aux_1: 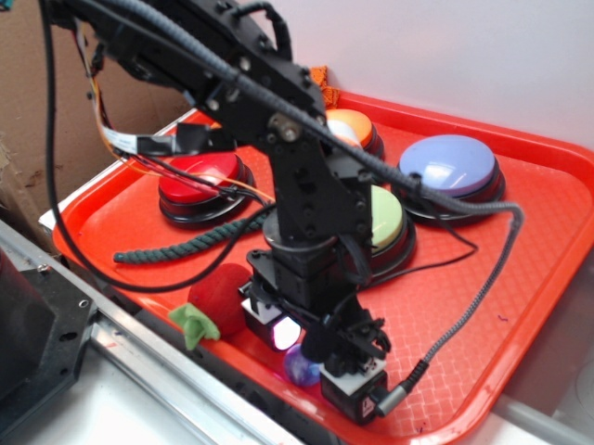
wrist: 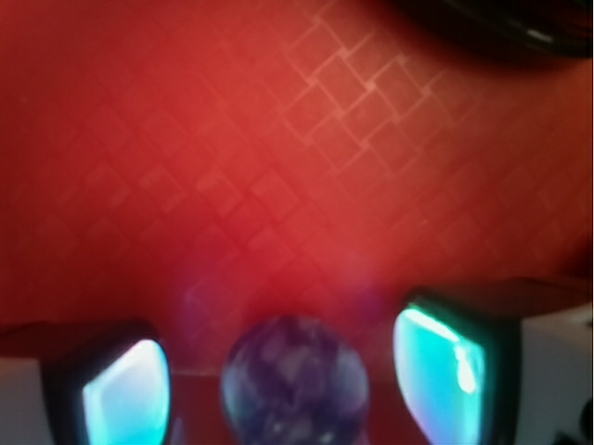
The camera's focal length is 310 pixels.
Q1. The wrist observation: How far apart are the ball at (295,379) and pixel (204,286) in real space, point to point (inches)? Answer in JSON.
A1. {"answer_in": 1.1}

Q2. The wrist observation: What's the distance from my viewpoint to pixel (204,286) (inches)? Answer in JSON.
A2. {"answer_in": 2.5}

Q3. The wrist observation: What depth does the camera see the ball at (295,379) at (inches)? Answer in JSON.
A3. {"answer_in": 1.8}

